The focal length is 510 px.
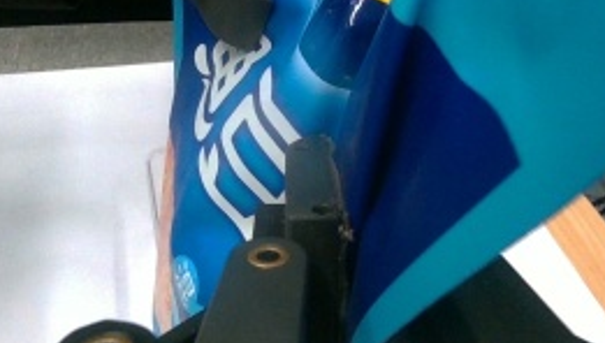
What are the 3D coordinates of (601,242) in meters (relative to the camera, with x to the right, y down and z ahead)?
(0.265, 0.062, 0.455)

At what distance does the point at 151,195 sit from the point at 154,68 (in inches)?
7.00

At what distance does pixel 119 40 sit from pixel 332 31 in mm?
1573

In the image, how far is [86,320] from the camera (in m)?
0.338

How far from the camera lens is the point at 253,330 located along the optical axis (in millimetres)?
60

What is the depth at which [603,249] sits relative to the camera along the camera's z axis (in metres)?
0.450

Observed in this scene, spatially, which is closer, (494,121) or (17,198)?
(494,121)

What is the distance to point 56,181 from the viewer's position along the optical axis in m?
0.408

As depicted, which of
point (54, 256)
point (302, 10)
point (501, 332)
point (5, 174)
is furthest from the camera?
point (5, 174)

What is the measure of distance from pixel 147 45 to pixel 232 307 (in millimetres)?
1575

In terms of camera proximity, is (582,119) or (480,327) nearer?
(582,119)

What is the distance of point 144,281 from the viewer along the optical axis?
360 mm

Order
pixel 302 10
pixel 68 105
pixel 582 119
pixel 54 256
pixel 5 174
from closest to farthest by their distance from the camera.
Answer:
1. pixel 582 119
2. pixel 302 10
3. pixel 54 256
4. pixel 5 174
5. pixel 68 105

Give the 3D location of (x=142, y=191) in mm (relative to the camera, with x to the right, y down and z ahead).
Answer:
(-132, 16, 411)

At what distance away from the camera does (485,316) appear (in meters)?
0.065

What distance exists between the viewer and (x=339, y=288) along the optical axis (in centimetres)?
8.2

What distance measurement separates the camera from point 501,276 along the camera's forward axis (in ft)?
0.237

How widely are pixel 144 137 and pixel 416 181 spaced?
417 mm

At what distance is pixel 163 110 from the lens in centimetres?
47.4

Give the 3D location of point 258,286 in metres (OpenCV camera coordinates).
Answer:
(-0.006, 0.015, 0.067)

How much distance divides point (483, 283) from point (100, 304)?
0.330 m

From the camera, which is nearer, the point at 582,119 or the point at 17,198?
the point at 582,119

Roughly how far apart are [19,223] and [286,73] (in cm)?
35.4
